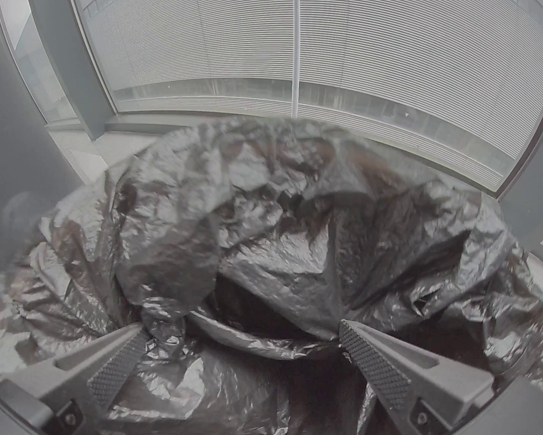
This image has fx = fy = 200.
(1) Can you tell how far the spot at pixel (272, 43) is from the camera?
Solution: It's roughly 0.360 m from the lens.
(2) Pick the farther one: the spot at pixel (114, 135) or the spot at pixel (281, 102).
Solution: The spot at pixel (114, 135) is the farther one.
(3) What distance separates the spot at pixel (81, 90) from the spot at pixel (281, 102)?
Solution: It's about 0.802 m.
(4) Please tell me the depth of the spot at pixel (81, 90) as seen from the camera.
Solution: The camera is 0.487 m from the spot at pixel (81, 90).
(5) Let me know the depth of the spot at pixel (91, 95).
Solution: Roughly 0.535 m from the viewpoint.
